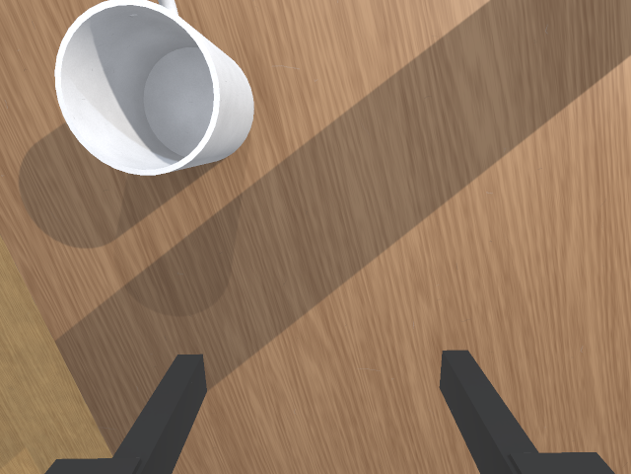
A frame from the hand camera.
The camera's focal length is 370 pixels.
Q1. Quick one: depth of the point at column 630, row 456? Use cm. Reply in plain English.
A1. 34.8 centimeters from the camera.

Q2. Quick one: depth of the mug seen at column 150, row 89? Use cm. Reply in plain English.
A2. 27.2 centimeters from the camera.

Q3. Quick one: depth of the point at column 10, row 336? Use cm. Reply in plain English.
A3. 116.8 centimeters from the camera.

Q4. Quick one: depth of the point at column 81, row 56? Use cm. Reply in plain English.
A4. 19.7 centimeters from the camera.

